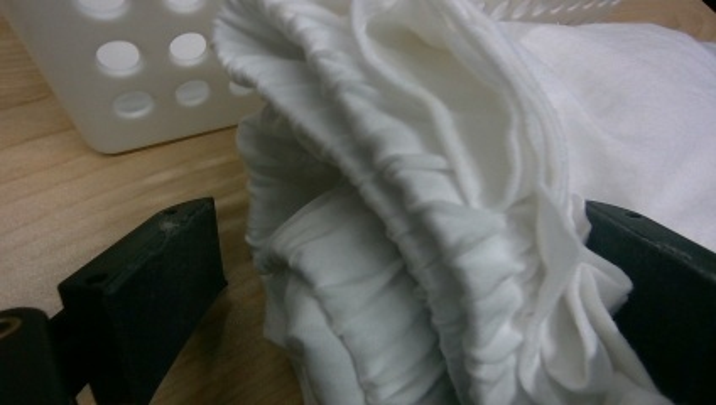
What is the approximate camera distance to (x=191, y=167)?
0.113 m

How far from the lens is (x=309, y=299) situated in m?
0.059

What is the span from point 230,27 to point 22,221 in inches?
3.08

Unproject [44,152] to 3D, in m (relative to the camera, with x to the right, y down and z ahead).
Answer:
(-0.088, -0.014, 0.102)

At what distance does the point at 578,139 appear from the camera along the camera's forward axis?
0.099 m

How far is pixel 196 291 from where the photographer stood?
0.077 metres

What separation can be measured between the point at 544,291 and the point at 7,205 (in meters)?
0.125

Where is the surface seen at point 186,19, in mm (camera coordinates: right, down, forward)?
(-39, -42, 82)

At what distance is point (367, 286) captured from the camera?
0.058 meters

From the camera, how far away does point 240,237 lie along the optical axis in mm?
108

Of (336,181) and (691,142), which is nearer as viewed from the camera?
(336,181)

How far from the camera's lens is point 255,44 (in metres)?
0.062

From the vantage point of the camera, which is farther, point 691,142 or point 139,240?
point 691,142

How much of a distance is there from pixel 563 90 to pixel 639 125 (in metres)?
0.026

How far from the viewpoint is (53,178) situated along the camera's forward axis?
0.326 ft

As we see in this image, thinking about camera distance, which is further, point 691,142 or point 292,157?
point 691,142
